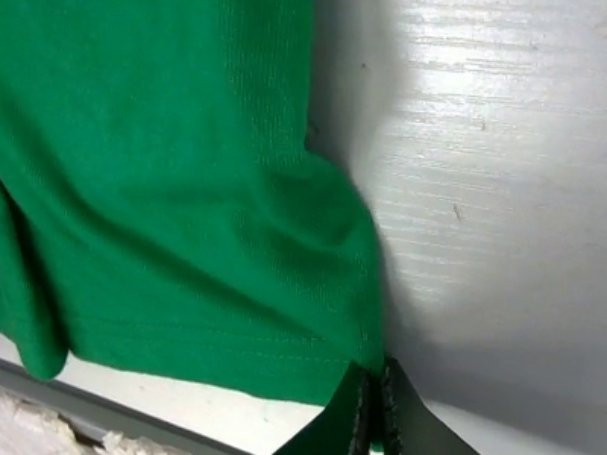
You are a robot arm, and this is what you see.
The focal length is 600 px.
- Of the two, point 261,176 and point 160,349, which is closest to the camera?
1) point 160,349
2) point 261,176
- 2) point 261,176
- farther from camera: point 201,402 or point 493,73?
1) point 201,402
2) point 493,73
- 1) point 201,402
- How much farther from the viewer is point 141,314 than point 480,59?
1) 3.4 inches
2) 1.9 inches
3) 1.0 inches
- 1) 3.4 inches
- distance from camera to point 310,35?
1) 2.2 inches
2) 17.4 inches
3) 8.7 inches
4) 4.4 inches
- 4) 4.4 inches
